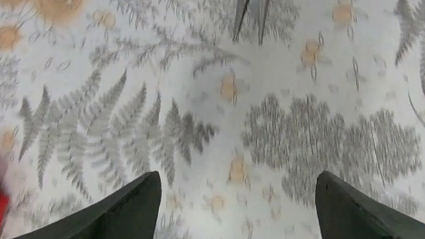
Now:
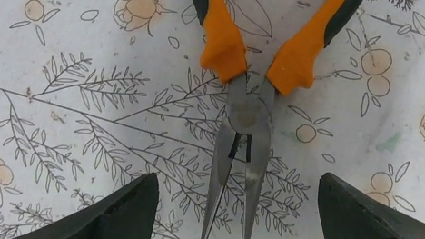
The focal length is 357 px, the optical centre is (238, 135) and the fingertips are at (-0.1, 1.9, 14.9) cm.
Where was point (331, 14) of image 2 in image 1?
out of view
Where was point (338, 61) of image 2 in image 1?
out of view
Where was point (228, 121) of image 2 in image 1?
out of view
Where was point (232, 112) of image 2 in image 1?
out of view
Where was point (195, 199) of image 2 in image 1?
[228, 23]
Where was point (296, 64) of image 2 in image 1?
out of view
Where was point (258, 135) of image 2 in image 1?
out of view
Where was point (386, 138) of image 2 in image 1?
out of view
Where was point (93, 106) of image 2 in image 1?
out of view
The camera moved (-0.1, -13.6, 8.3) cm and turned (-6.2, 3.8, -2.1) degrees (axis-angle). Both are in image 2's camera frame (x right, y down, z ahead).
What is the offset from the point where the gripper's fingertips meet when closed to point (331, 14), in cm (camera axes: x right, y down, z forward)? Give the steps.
Match in image 1: out of view, so can't triangulate
Depth by eye ~ 13.2 cm
Right of the camera = (x - centre x) * depth / focal length = (331 - 238) * 13.2 / 357 = 3.4 cm
Down from the camera = (y - centre y) * depth / focal length = (14 - 135) * 13.2 / 357 = -4.5 cm
Offset = (right, down, depth) - fingertips = (3.4, -4.5, 13.2) - (-0.1, 1.9, 14.9) = (3.5, -6.4, -1.7) cm
Is that point where the fingertips would close? no
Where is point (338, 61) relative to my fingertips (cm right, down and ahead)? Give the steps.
Match in image 1: out of view, so can't triangulate
Depth by eye ~ 14.9 cm
Right of the camera = (x - centre x) * depth / focal length = (338 - 238) * 14.9 / 357 = 4.2 cm
Down from the camera = (y - centre y) * depth / focal length = (61 - 135) * 14.9 / 357 = -3.1 cm
Offset = (right, down, depth) - fingertips = (4.2, -3.1, 14.9) - (-0.1, 1.9, 14.9) = (4.3, -5.0, 0.0) cm
Is that point where the fingertips would close? no
